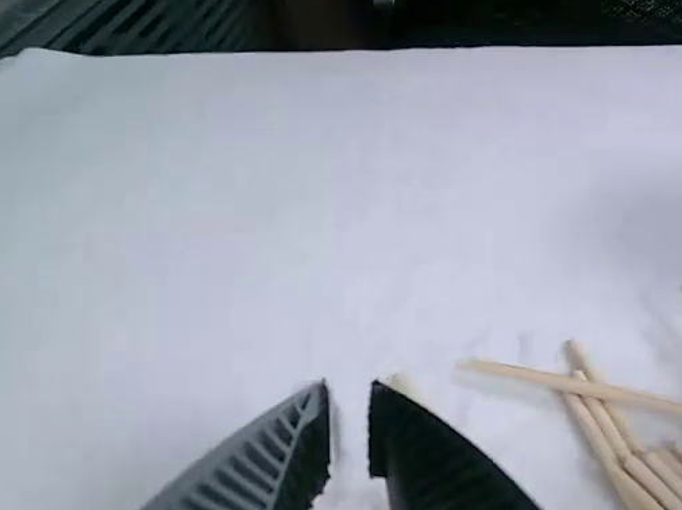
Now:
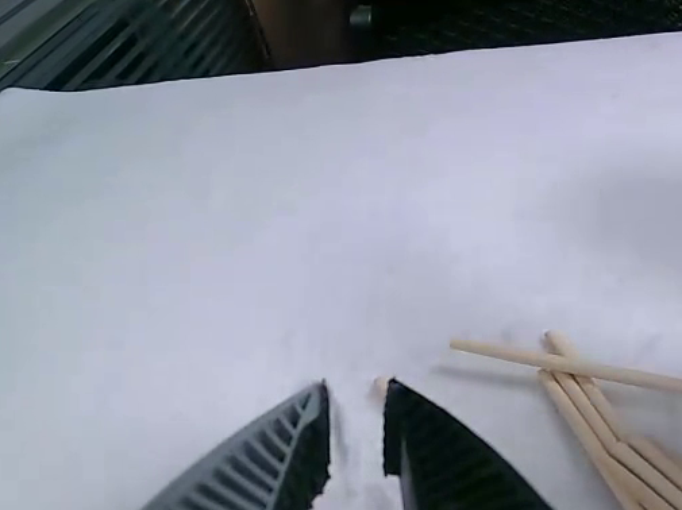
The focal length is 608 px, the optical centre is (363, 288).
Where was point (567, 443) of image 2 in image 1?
[581, 453]
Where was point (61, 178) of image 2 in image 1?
[83, 146]
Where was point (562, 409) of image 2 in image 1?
[578, 421]
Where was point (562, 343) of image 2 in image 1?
[581, 355]
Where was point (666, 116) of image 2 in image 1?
out of view
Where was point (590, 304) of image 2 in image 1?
[609, 318]
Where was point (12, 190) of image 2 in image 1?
[33, 155]
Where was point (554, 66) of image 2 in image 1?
[583, 72]
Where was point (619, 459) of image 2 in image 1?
[631, 473]
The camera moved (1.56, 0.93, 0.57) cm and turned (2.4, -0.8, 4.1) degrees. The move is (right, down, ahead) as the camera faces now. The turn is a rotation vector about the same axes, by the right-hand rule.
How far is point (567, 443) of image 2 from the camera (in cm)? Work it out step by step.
Match in image 1: (581, 453)
Lens distortion: small
With the camera's turn undone = (581, 453) rotated by (-2.4, 0.8, -4.1) degrees = (606, 465)
Shift in x = 606 - 567 = 39 px
Pixels from centre = 606 - 363 = 243 px
Depth = (focal length * move right - pixels from centre * move ahead) / shift = (608 * 1.56 - 243 * 0.57) / 39 = (948.48 - 138.51) / 39 = 809.97 / 39 = 20.8 cm
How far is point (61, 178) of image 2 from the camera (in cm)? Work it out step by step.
Match in image 1: (83, 146)
Lens distortion: small
With the camera's turn undone = (83, 146) rotated by (-2.4, 0.8, -4.1) degrees = (87, 193)
Shift in x = 87 - 61 = 26 px
Pixels from centre = 87 - 363 = -276 px
Depth = (focal length * move right - pixels from centre * move ahead) / shift = (608 * 1.56 - (-276) * 0.57) / 26 = (948.48 - (-157.32)) / 26 = 1105.8 / 26 = 42.5 cm
